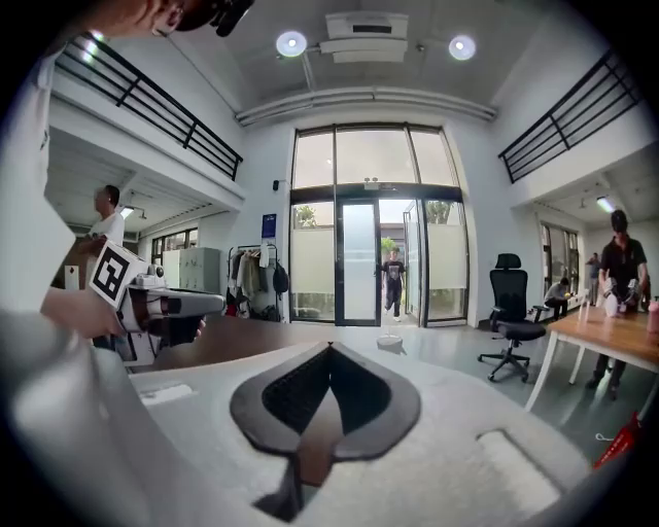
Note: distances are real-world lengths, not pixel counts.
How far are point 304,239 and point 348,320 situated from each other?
1.729m

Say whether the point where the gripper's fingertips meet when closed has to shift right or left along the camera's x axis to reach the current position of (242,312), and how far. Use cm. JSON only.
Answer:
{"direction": "left", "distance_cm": 147.9}

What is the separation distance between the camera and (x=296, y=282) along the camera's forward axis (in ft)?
9.604

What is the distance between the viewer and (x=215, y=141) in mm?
2011

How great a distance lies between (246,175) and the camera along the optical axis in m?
2.736

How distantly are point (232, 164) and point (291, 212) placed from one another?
5.545 feet

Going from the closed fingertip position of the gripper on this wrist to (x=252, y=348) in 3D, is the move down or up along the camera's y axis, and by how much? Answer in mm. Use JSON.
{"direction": "down", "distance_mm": 305}

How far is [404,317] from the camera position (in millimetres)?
3003

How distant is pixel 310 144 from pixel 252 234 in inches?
90.79

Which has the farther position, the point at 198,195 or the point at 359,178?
the point at 359,178

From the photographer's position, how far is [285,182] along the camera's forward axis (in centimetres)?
263.2

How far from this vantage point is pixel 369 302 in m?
2.736

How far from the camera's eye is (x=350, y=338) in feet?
2.463

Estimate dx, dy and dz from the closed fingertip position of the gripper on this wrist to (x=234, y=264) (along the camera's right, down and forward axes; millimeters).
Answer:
(-1578, -101, 2162)

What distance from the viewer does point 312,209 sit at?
113.98 inches

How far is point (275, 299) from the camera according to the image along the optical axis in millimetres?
2619

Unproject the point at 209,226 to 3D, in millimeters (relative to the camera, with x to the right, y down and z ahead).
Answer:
(-2710, -881, 2857)

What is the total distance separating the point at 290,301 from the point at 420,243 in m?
2.626

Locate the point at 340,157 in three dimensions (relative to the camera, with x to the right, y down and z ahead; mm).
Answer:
(151, -2210, 2786)

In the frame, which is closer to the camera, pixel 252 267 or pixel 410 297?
pixel 252 267

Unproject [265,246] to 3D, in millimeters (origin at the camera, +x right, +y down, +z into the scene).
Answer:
(-1096, -331, 2400)

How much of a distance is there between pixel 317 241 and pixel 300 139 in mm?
2456

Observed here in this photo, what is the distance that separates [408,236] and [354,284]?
1435 mm

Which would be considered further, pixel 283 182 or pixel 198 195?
pixel 283 182

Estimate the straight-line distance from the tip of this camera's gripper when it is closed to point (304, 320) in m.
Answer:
3.009
